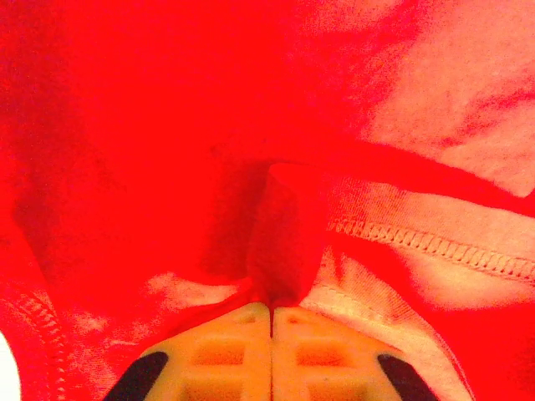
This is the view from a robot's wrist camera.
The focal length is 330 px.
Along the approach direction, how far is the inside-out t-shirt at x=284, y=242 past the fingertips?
About 1.2 cm, forward only.
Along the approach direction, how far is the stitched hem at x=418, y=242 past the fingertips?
About 1.4 cm, forward only.
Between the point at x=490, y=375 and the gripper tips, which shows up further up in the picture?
In the picture, the gripper tips appear further up.
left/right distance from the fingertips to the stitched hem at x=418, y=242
Maybe 4.4 cm to the right.
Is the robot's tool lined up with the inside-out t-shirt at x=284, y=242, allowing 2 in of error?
yes
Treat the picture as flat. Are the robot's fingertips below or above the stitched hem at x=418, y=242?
The robot's fingertips appear below the stitched hem at x=418, y=242 in the picture.
